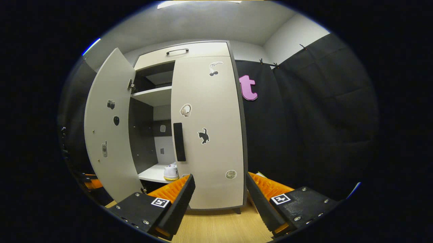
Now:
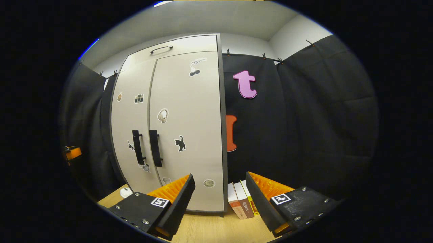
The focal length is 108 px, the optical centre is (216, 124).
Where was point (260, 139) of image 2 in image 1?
[264, 138]
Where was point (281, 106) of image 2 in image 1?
[280, 107]
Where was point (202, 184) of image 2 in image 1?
[224, 176]
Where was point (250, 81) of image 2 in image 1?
[251, 85]
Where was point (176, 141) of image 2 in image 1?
[200, 133]
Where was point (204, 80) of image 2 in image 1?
[222, 80]
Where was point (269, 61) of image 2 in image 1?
[266, 66]
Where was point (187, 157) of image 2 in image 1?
[210, 149]
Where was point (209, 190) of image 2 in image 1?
[230, 182]
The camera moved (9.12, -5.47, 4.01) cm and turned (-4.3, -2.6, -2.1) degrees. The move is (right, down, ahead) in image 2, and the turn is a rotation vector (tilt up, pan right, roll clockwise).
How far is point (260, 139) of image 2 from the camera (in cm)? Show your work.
Match in image 1: (264, 138)
Lens distortion: small
Without the rotation = (264, 138) rotated by (4.3, 2.6, 2.1) degrees = (269, 132)
Shift in x = 269 - 260 = 9 px, too small to triangulate
Depth by eye ≈ 81.7 cm
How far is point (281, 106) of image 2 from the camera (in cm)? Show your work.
Match in image 1: (280, 107)
Lens distortion: too large to triangulate
Depth by eye ≈ 83.3 cm
